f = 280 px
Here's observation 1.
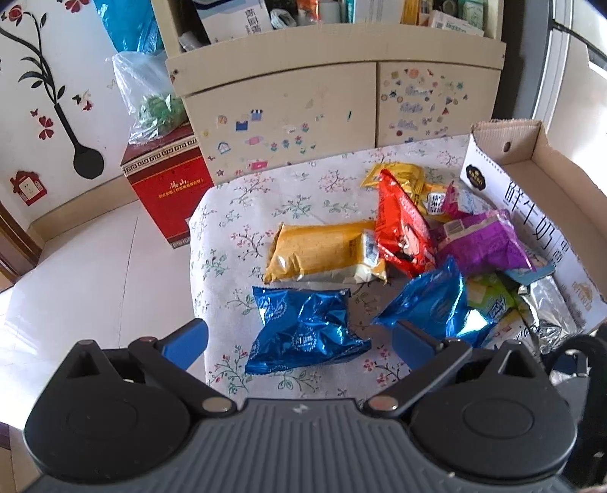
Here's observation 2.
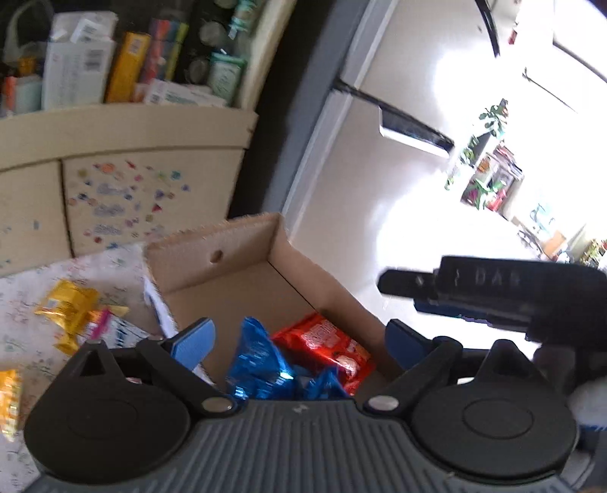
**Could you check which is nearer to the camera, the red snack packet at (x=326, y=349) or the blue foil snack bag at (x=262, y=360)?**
blue foil snack bag

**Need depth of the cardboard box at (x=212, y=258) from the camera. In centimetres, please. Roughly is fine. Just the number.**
33

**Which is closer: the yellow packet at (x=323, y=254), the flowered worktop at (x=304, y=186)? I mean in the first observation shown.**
yellow packet

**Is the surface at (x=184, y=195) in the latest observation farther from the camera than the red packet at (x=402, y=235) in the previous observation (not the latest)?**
Yes.

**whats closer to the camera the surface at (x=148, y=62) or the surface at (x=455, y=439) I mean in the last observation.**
surface at (x=455, y=439)

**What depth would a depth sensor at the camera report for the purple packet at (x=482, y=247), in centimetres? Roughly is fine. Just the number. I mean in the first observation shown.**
22

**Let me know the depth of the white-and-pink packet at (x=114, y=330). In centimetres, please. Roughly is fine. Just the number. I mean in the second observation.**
23

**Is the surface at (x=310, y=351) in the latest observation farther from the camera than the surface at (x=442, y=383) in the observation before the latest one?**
Yes.

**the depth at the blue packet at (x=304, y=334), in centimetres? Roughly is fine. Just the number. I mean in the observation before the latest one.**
20

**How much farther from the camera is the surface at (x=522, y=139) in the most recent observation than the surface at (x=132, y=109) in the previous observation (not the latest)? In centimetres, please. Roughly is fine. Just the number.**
254

